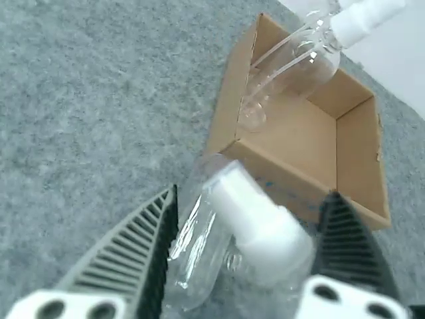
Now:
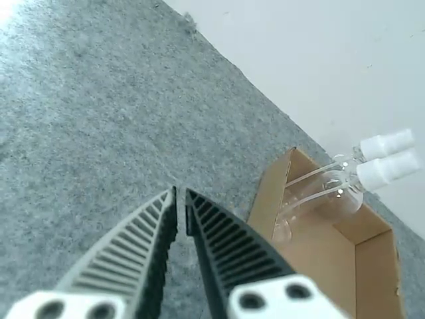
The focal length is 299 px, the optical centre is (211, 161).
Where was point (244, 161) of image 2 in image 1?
[205, 42]
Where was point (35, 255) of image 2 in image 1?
out of view
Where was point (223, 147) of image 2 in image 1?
[178, 29]
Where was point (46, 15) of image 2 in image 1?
out of view
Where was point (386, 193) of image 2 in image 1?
[370, 61]
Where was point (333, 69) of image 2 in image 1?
out of view
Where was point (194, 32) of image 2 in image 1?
out of view
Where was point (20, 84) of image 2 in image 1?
out of view
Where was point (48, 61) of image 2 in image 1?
out of view
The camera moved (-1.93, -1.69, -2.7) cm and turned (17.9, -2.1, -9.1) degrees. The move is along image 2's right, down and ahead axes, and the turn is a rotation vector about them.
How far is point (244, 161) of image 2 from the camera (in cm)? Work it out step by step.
Same point in image 1: (205, 42)
Lens distortion: small
With the camera's turn undone = (205, 42) rotated by (-17.9, 2.1, 9.1) degrees = (227, 142)
Disparity in y = 142 − 161 = -19 px
Pixels from centre = 142 − 161 = -19 px
Depth = (focal length × move down − pixels from centre × move ahead) / disparity = (299 × (-1.69) − (-19) × (-2.7)) / (-19) = (-505.31 − 51.3) / (-19) = -556.61 / (-19) = 29.3 cm
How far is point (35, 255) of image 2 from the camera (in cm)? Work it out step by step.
Same point in image 1: out of view, so can't triangulate
Depth by eye ≈ 17.2 cm
